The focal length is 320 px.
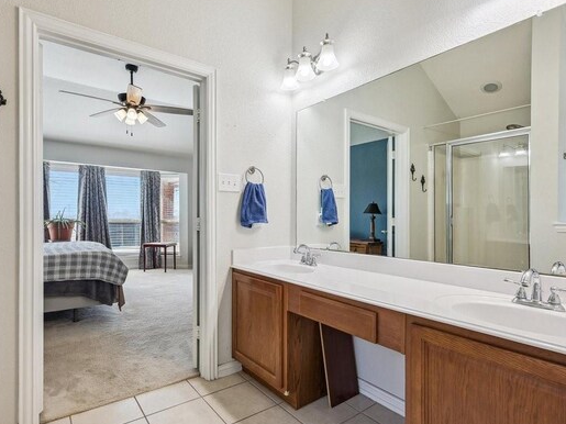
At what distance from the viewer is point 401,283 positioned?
1617mm

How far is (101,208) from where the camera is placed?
5.91m

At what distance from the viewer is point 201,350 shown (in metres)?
2.14

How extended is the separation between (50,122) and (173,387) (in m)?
4.39

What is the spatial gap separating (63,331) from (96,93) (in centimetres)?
270

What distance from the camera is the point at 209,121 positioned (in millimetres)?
2089

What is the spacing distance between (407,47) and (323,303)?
4.76ft

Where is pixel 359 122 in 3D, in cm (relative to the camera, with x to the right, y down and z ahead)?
(49, -58, 213)

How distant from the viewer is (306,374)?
183cm

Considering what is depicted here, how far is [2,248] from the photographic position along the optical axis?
4.74 ft

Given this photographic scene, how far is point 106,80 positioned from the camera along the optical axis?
3391 millimetres

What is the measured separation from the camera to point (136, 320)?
10.7ft

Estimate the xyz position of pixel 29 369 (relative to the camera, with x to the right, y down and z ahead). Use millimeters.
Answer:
(-1236, 768, 1488)

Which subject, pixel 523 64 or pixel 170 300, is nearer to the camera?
pixel 523 64

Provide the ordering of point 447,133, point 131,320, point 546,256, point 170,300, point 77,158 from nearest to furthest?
point 546,256 → point 447,133 → point 131,320 → point 170,300 → point 77,158

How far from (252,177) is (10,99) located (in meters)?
1.38

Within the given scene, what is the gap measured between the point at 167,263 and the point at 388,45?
19.8 feet

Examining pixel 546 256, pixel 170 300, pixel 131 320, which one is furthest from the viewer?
pixel 170 300

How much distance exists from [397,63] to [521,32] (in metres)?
0.57

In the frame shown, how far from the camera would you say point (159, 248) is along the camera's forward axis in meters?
6.62

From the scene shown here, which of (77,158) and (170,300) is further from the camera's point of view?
(77,158)

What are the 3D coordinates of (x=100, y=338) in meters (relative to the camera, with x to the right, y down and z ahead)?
(-1.61, 1.12, 2.73)

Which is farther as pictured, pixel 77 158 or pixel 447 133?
pixel 77 158
